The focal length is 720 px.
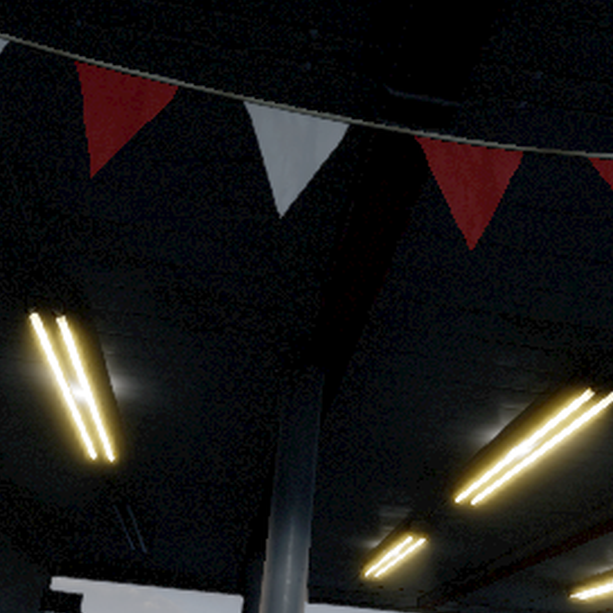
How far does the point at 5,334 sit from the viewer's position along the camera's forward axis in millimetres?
5426

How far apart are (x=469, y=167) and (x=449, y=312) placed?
8.20 ft

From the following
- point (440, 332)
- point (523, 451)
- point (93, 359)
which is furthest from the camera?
point (523, 451)

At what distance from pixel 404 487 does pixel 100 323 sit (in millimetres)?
4116

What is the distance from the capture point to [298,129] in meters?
2.21

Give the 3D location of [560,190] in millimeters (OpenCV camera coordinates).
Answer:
(1224, -532, 3641)

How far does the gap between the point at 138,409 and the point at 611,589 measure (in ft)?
27.6

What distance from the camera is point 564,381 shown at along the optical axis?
5.32 m

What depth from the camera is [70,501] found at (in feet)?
31.1

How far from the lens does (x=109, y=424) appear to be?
653 centimetres

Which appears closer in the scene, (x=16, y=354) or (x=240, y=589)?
(x=16, y=354)

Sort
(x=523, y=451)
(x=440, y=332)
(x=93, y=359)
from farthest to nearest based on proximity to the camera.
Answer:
(x=523, y=451) > (x=93, y=359) > (x=440, y=332)

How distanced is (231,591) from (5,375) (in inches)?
356

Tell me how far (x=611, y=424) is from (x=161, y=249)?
3944mm

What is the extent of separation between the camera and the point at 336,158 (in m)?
3.60

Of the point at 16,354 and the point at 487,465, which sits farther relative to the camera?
the point at 487,465

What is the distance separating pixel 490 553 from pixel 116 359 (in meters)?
6.91

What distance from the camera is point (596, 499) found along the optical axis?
24.9ft

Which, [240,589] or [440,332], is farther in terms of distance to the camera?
[240,589]

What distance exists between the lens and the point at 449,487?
24.8 ft

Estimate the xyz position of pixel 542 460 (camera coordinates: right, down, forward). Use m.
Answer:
(2.26, 1.48, 6.73)

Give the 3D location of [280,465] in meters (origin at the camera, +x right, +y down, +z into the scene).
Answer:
(-0.17, 1.05, 4.61)

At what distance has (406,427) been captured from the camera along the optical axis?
630cm
